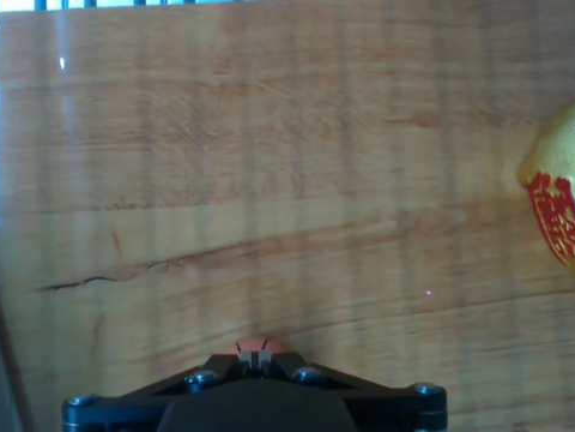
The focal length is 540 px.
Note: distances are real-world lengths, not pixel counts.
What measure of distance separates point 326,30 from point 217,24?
0.292 feet

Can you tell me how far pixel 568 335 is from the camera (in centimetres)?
44.0

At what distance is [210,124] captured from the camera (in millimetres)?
431

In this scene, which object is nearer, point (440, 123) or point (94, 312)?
point (94, 312)

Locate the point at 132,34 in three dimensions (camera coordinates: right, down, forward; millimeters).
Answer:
(-125, -146, 432)

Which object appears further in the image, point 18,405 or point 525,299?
point 525,299

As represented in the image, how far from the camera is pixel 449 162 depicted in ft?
1.453

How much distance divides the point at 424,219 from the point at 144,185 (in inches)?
8.86

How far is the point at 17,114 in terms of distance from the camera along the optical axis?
1.381ft

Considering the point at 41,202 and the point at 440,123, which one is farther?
the point at 440,123

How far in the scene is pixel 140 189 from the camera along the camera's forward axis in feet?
1.391

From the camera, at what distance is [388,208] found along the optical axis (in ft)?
1.434

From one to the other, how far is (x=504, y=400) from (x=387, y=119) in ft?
0.784

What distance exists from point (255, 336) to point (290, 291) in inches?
1.76

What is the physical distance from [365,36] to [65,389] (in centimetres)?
36.6

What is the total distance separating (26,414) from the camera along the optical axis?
1.335 ft

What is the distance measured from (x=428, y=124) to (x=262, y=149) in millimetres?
136

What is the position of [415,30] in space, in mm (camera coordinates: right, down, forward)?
(104, -152, 448)

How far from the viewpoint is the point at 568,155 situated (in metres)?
0.361

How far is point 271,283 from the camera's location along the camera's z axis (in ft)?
1.400

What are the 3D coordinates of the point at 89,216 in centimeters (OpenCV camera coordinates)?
(-15.6, 0.0, 42.0)
